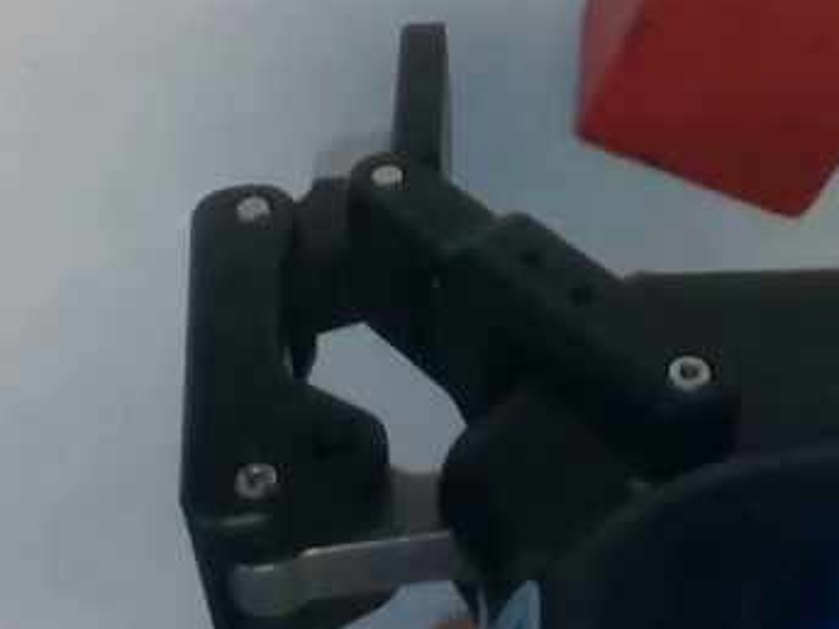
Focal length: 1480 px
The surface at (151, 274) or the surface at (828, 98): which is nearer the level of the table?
It's the surface at (151, 274).
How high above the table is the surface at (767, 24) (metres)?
It's 0.056 m up.
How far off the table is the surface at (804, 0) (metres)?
It's 0.056 m up.
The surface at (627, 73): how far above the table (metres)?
Its height is 0.055 m.
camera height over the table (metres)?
It's 0.274 m up.
